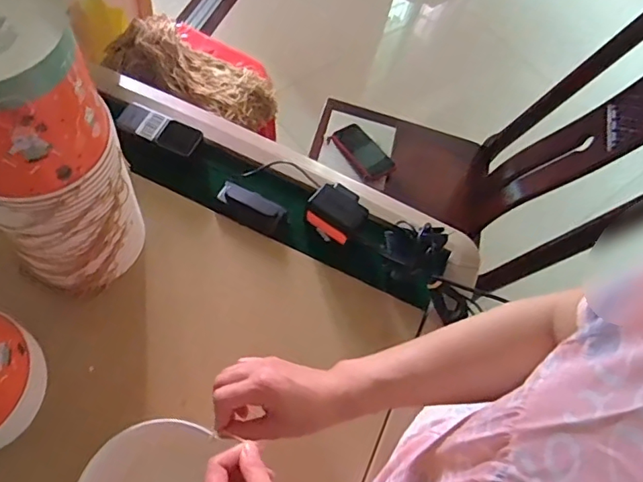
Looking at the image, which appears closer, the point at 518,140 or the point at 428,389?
the point at 428,389

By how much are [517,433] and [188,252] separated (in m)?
0.499

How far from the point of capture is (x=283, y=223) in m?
0.753

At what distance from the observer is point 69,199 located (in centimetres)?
47.6

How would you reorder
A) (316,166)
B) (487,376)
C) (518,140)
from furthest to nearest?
1. (518,140)
2. (316,166)
3. (487,376)

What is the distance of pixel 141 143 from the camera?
0.732 meters

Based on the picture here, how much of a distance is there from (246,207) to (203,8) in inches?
67.85

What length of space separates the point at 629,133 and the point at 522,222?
533 millimetres

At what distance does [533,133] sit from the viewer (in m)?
1.200

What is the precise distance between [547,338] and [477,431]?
11.2cm

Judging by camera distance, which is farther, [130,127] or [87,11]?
[87,11]

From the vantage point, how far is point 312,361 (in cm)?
69.6

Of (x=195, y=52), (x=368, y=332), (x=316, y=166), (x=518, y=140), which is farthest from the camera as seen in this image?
(x=518, y=140)

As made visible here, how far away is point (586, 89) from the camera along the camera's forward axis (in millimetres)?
1083

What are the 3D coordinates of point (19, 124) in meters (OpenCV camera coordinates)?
(-0.244, -0.094, 0.384)

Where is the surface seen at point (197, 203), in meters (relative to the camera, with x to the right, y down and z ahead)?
(-0.185, -0.057, 0.745)

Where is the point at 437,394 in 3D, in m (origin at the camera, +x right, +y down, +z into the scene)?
(0.100, 0.135, 0.469)

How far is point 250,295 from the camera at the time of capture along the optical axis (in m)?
0.717

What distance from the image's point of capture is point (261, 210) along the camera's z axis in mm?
746

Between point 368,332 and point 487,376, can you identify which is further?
point 368,332

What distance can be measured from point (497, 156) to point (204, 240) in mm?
821

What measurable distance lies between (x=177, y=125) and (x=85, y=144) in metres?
0.309

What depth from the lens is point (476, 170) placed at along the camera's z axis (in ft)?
4.350
